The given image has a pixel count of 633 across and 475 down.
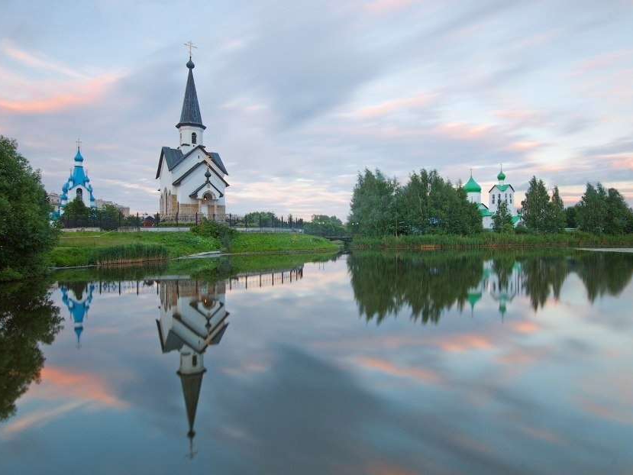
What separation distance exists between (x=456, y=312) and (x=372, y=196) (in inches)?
1693

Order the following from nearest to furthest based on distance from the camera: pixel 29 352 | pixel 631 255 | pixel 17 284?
pixel 29 352 < pixel 17 284 < pixel 631 255

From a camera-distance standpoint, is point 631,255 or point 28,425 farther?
point 631,255

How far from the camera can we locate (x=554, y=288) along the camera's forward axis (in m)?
16.3

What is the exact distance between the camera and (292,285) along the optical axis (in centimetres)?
1751

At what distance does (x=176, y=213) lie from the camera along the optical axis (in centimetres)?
4443

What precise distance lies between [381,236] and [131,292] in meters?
40.1

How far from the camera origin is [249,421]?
5.01 metres

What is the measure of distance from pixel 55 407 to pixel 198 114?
4531 centimetres

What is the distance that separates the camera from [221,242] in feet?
127

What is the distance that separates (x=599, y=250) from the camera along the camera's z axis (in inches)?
1841

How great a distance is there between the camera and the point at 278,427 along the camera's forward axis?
488 cm

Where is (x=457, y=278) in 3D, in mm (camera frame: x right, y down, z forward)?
(5969, 1727, 19156)

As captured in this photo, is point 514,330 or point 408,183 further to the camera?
point 408,183

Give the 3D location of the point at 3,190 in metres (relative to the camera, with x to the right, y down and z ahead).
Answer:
(-11.91, -1.79, 17.20)

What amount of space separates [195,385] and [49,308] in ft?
26.9

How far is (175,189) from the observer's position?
45090 mm

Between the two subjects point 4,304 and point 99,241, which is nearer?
point 4,304

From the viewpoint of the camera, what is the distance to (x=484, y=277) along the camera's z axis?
19659 mm

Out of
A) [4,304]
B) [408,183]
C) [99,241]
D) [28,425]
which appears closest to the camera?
[28,425]

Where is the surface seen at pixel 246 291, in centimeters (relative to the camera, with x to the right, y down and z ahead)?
(-244, 187, 1570)

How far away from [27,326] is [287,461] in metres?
8.39

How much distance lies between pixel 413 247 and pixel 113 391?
46.2 metres
